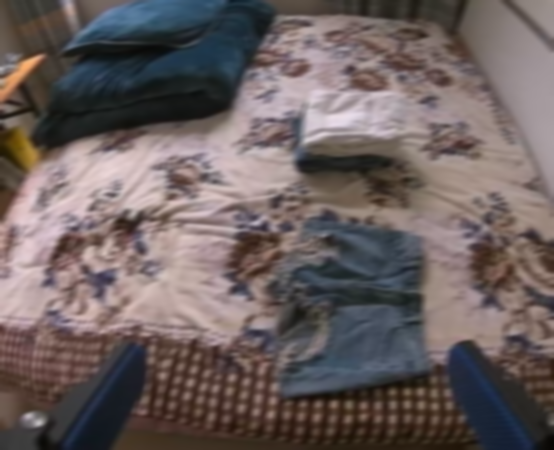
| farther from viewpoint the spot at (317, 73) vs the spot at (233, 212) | the spot at (317, 73) |
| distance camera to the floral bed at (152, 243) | 94.3 centimetres |
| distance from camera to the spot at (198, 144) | 117.3 centimetres |
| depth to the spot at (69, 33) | 187.3 centimetres |
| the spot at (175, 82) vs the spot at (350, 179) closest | the spot at (350, 179) |
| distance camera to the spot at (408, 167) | 102.1 centimetres |
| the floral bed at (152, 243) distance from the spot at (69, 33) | 191.9 centimetres |
